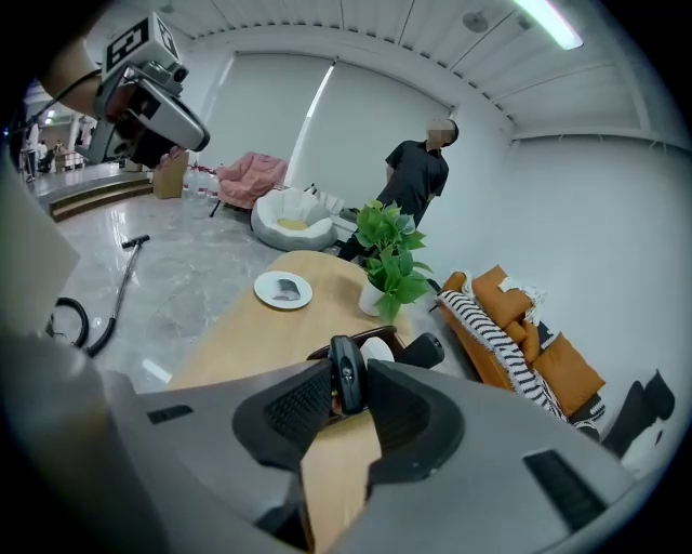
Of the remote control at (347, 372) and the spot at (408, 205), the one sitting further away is the spot at (408, 205).
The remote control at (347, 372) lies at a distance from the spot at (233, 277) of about 121.2 centimetres.
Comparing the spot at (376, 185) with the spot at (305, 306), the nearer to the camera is the spot at (305, 306).
